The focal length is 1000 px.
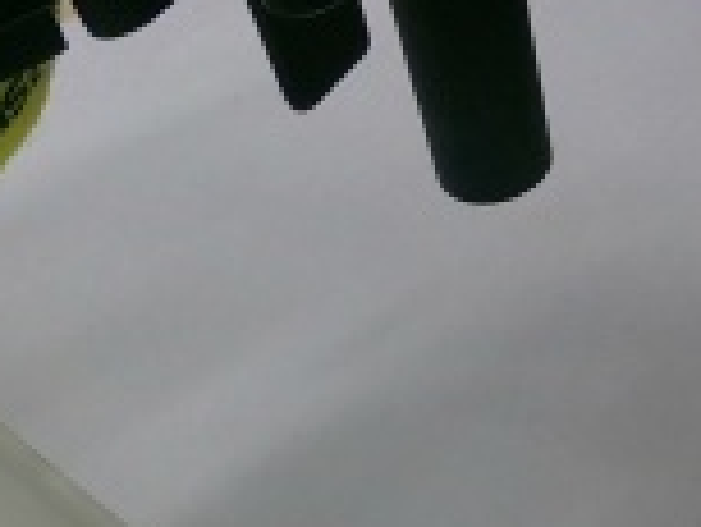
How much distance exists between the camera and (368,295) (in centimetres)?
33.9

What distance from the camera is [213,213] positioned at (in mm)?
374

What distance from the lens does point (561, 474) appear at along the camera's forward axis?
0.279 m

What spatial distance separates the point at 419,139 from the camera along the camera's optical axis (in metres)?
0.431

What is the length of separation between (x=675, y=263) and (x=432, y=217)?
0.089m

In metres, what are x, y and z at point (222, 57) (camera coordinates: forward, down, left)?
(0.485, -0.100, 0.063)

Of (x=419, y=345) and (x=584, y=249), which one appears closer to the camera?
(x=419, y=345)

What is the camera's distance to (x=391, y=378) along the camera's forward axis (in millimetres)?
307

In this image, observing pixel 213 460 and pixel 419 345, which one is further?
pixel 419 345

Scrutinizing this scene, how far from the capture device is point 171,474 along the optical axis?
0.268 metres

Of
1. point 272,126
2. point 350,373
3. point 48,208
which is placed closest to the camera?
point 350,373

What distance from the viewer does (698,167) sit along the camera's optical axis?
424 millimetres

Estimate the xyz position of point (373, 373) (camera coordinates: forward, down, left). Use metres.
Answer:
(0.308, 0.034, -0.007)

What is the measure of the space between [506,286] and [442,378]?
55 millimetres

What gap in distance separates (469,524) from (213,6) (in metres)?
0.361

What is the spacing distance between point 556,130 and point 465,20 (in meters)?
0.270

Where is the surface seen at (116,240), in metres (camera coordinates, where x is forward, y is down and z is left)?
(0.355, -0.008, 0.085)

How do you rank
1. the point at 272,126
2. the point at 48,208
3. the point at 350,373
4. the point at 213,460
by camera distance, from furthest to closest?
the point at 272,126
the point at 48,208
the point at 350,373
the point at 213,460

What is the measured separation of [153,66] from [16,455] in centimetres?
35.2

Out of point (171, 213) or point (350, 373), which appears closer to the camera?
point (350, 373)

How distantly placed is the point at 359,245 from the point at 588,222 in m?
0.090

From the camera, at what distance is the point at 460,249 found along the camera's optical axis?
0.364 meters

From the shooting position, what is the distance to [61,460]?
26.9 centimetres
